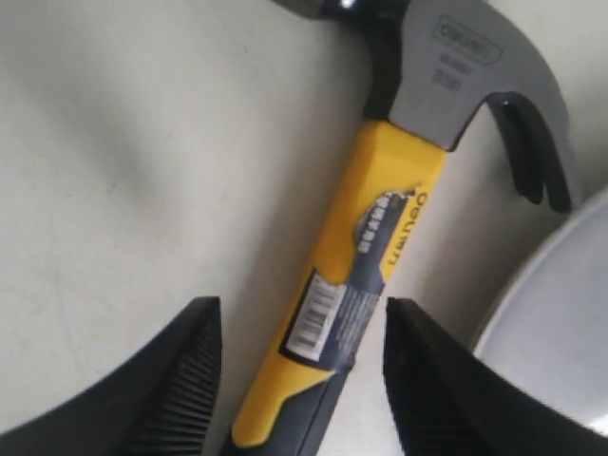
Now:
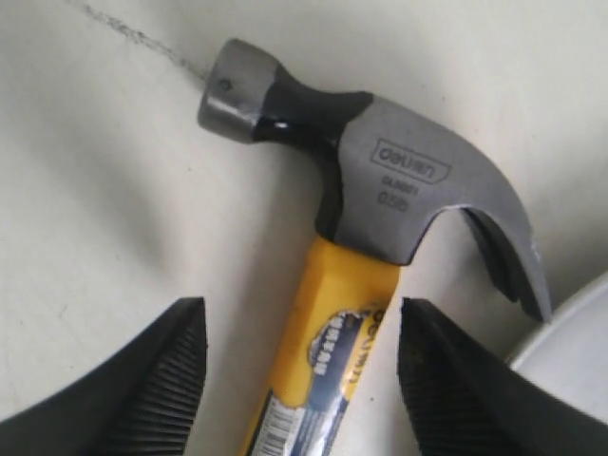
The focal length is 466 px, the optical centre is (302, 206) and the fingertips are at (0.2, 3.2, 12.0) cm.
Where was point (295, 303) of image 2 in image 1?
[344, 183]
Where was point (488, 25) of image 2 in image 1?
out of view
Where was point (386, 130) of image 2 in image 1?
[448, 7]
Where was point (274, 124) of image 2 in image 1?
[339, 1]
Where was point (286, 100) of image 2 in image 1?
out of view
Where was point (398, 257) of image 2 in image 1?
[445, 141]
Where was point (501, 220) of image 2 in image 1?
[542, 108]
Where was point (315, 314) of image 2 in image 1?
[363, 194]
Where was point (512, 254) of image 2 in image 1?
[549, 142]
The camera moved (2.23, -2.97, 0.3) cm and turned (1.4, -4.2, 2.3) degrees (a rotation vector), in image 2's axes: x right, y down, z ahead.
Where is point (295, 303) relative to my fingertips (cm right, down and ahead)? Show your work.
Match in image 1: (344, 183)
Lens distortion: small
Without the rotation = (344, 183) rotated by (-1.4, 4.2, -2.3) degrees = (378, 192)
Shift in y = 192 − 303 = -111 px
Pixels from centre = 192 − 206 = -14 px
Depth = (focal length × move down − pixels from centre × move ahead) / shift = (466 × (-2.97) − (-14) × 0.3) / (-111) = (-1384.02 − (-4.2)) / (-111) = -1379.82 / (-111) = 12.4 cm
Right of the camera = (x − centre x) × depth / focal length = (295 − 302) × 12.4 / 466 = -0.2 cm
Down from the camera = (y − centre y) × depth / focal length = (303 − 206) × 12.4 / 466 = 2.6 cm
From the fingertips = (right, down, depth) − fingertips = (-0.2, 2.6, 12.4) − (0.2, 3.2, 12.0) = (-0.4, -0.6, 0.4) cm
Is that point where the fingertips would close? maybe
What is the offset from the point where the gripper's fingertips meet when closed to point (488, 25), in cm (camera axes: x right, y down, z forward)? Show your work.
Match in image 1: out of view, so can't triangulate
Estimated depth ≈ 13.0 cm
Right of the camera = (x − centre x) × depth / focal length = (488 − 302) × 13.0 / 466 = 5.2 cm
Down from the camera = (y − centre y) × depth / focal length = (25 − 206) × 13.0 / 466 = -5.0 cm
From the fingertips = (right, down, depth) − fingertips = (5.2, -5.0, 13.0) − (0.2, 3.2, 12.0) = (5.0, -8.2, 1.0) cm
Is that point where the fingertips would close? no
